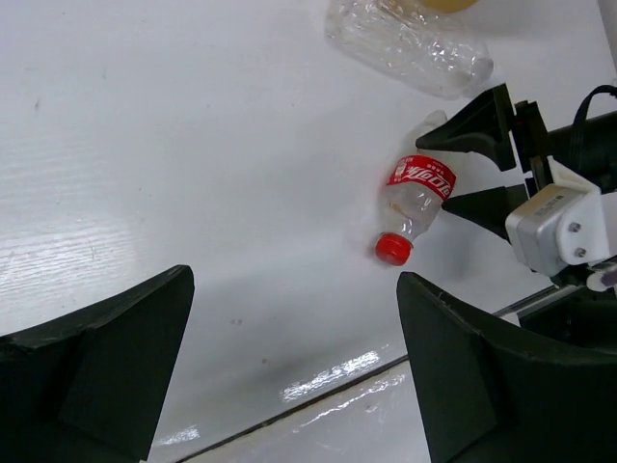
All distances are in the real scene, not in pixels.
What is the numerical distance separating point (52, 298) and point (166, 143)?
137mm

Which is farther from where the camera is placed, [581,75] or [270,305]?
[581,75]

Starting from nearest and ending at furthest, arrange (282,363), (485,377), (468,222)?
(485,377) → (282,363) → (468,222)

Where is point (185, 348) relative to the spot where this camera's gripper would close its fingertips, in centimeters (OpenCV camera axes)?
(-8.6, 6.9, 13.4)

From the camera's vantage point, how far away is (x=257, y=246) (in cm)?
31.8

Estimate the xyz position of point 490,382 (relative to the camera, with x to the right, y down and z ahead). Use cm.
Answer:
(3.6, 2.9, 7.3)

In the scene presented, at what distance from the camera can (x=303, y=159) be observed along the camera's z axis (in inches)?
13.64

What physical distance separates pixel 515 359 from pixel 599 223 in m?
0.207

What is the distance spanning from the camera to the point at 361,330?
1.150 feet

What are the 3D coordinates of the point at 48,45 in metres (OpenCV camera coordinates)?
(-0.186, -0.135, 0.268)

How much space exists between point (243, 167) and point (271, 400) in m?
0.194

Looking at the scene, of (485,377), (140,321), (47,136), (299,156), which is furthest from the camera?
(299,156)

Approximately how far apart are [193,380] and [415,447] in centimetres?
22.2

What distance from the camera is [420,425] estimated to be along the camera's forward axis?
14.28 inches

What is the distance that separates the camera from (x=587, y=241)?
0.724 ft

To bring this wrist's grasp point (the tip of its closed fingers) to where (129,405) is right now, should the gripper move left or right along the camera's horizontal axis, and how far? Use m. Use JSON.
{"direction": "left", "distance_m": 0.041}

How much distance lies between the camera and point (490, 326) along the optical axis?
88mm

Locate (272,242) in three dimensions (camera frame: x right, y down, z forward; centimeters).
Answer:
(-3.1, 0.6, 32.4)

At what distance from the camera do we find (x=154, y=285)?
0.120m

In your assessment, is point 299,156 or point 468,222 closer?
point 299,156

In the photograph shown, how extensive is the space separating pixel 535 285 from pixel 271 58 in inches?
15.92

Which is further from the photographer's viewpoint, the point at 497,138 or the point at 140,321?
the point at 497,138

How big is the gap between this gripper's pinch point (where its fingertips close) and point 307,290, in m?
0.185

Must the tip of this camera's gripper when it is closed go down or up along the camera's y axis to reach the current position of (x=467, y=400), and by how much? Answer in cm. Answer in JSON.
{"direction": "down", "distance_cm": 2.0}

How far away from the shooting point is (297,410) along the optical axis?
315mm

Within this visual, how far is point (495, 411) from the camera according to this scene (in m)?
0.071

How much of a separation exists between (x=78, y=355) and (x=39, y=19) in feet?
0.977
